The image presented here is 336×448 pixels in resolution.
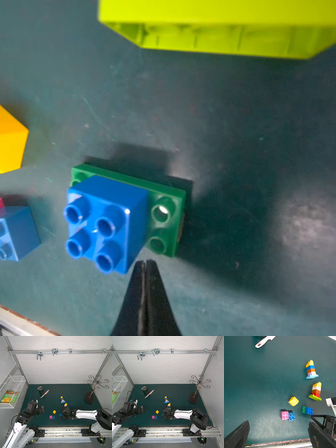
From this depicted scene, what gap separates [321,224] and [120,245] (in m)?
0.082

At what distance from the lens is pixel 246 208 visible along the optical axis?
93 mm

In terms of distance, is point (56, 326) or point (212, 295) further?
point (56, 326)

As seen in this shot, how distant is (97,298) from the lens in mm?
137

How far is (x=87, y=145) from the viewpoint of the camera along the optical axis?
107 millimetres

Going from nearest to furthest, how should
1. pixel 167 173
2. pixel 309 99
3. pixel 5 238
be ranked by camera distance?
pixel 309 99
pixel 167 173
pixel 5 238

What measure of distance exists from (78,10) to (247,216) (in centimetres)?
12.5

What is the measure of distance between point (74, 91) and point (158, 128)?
54 mm

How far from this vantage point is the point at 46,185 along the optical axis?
12.5 cm

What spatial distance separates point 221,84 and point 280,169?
40 millimetres

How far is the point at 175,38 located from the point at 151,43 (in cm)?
1.1

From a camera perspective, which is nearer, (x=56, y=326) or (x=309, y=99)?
(x=309, y=99)

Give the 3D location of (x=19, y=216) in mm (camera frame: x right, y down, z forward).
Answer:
(-110, 34, 126)

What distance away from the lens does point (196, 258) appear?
0.347 feet

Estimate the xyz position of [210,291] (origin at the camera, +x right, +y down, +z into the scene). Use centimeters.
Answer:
(2.2, 6.2, 10.9)

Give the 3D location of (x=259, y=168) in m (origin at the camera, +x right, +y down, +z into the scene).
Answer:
(0.038, 0.000, 0.088)

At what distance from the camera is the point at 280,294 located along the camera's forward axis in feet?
0.323

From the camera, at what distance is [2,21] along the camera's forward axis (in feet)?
0.337

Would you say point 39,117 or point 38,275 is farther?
point 38,275

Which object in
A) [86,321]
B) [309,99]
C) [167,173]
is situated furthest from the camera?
[86,321]

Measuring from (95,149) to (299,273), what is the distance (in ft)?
0.373

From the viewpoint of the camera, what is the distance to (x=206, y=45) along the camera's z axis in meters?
0.078

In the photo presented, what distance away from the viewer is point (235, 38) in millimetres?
73
